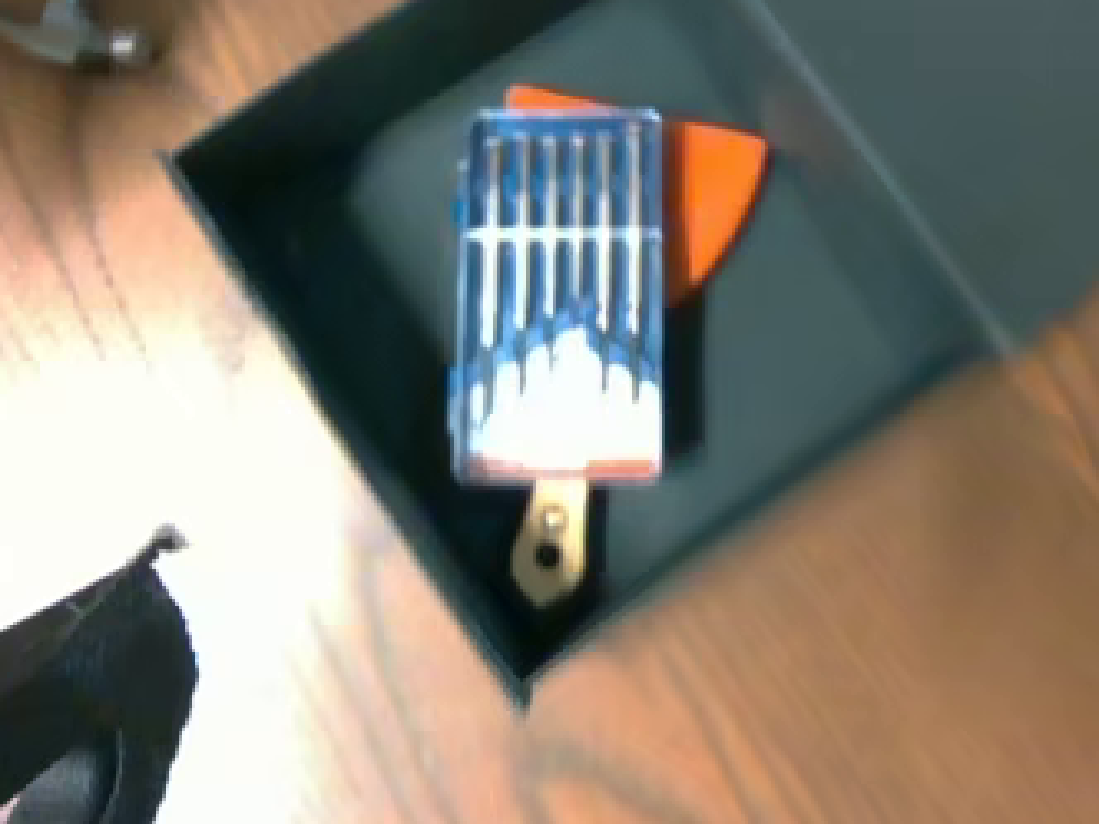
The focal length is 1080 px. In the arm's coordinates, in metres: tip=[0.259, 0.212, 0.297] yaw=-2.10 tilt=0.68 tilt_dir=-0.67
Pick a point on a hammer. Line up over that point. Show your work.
Hammer: at (87, 47)
Going straight down, the gripper lands at: (598, 560)
Gap right in the picture ≈ -0.196 m
Gap up in the picture ≈ 0.182 m
Picture right, in the arm's axes = (cos(yaw), sin(yaw)) = (cos(-2.10), sin(-2.10)) = (-0.505, -0.863)
Picture up, in the arm's axes = (-sin(yaw), cos(yaw)) = (0.863, -0.505)
Move = gap right × picture right + gap up × picture up = -0.196 × (-0.505, -0.863) + 0.182 × (0.863, -0.505) = (0.256, 0.077) m
Goal = tip + move = (0.259, 0.212) + (0.256, 0.077) = (0.515, 0.289) m
Length of the move = √(0.256² + 0.077²) = 0.267 m
Lined up before the move (within 0.02 m)? 0.267 ≥ 0.02, so no
